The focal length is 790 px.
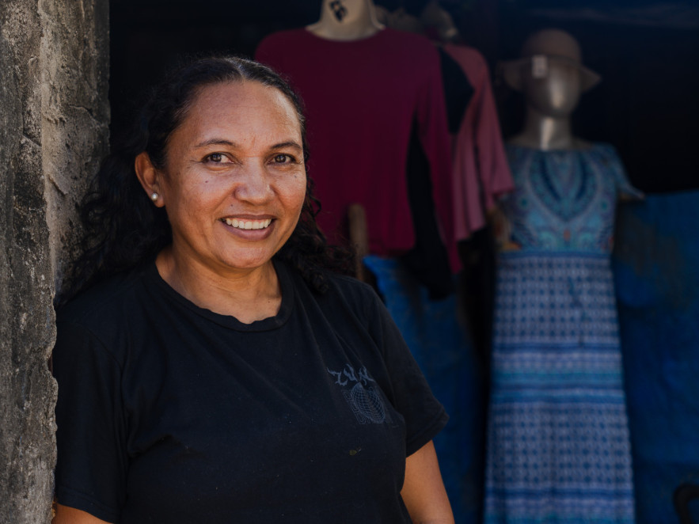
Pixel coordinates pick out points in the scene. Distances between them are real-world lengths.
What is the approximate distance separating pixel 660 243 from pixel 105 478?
2934 millimetres

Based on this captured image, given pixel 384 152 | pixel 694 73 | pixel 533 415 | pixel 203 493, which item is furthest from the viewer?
pixel 694 73

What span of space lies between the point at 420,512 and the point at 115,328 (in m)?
0.84

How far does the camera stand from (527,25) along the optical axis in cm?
438

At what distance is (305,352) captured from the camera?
5.35 ft

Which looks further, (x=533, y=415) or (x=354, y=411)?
(x=533, y=415)

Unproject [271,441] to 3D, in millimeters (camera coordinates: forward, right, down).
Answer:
(1454, -143, 330)

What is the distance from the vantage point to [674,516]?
3.47m

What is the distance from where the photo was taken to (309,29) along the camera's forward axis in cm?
305

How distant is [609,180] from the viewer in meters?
3.62

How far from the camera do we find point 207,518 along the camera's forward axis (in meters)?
1.41

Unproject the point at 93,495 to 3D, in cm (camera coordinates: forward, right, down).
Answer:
(136, -44, 40)

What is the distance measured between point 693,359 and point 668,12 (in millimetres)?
1869

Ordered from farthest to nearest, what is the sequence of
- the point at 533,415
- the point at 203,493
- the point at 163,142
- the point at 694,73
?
the point at 694,73 > the point at 533,415 > the point at 163,142 > the point at 203,493

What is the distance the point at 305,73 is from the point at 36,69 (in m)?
1.63

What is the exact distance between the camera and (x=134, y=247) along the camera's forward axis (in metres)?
1.68

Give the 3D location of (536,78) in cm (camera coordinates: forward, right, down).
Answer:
(365, 86, -85)

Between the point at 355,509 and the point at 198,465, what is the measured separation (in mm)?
328

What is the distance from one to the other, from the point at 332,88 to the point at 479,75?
2.29 feet

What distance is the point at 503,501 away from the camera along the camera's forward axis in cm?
350

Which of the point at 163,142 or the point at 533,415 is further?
the point at 533,415

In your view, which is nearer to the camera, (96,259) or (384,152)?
(96,259)

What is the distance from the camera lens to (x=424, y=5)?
385cm
